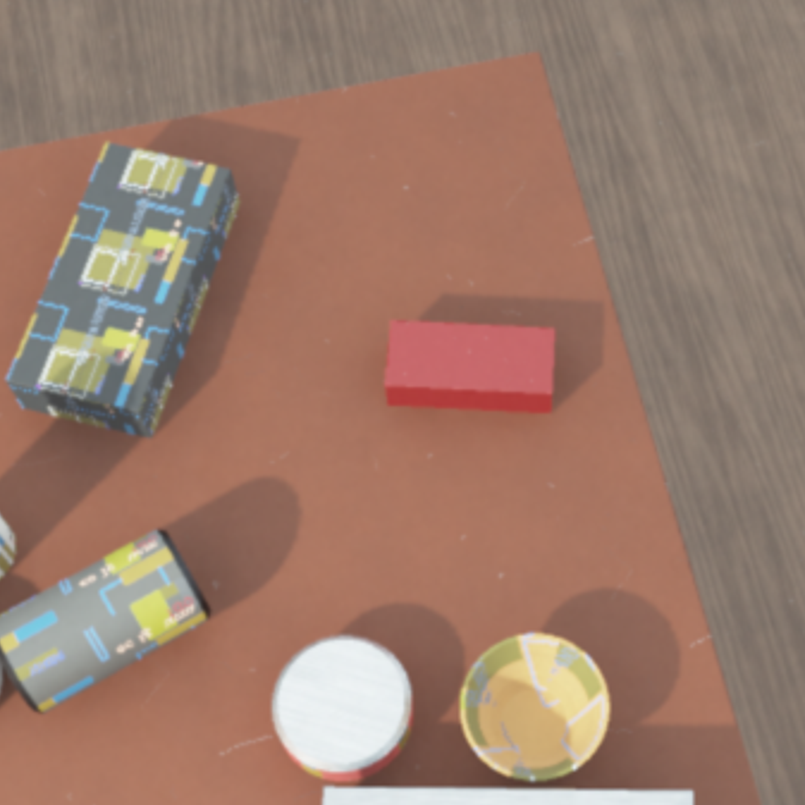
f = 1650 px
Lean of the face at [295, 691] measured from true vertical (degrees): 89
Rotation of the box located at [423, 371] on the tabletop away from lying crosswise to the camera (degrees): 5
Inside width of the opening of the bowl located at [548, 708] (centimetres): 9
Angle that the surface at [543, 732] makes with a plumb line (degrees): 90
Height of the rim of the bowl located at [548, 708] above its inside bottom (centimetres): 4
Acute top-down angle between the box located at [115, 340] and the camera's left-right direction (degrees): 74
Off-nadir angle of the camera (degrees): 25
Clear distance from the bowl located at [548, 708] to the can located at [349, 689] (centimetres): 3
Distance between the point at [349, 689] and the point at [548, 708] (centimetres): 13
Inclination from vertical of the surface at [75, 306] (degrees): 90
